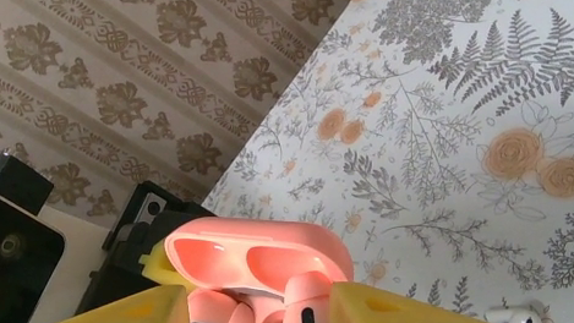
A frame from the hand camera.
Is the white earbud @ x=520, y=319 found on the right side of the jaws from the camera's view? yes
What's the remaining forward stroke to the charging case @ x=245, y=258? Use a full sentence. The along-axis distance from the fingertips to the charging case works out to 3.0cm.
how much to nudge the hand left or right for the charging case
Use a full sentence. For the fingers to line up with the charging case, the hand should shift 0.3cm left.
How deep is the white earbud @ x=520, y=319 relative to the fingertips, in the gripper's pointing direction? Use a full sentence. The fingertips would come level with the white earbud @ x=520, y=319 after a forward move of 11.8cm.
To aim the TCP right at the white earbud @ x=520, y=319, is that up or down in the image? Use a full sentence. To aim directly at the white earbud @ x=520, y=319, the end effector must shift, in its own camera frame, down.
